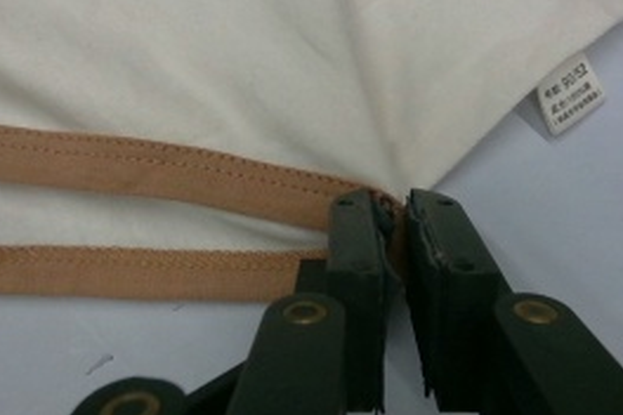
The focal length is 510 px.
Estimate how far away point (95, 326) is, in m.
0.121
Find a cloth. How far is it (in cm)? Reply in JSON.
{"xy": [206, 41], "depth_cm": 13.3}
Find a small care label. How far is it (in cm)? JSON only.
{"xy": [567, 93], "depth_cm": 16.0}
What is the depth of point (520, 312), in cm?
7.2
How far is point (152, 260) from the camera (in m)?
0.121
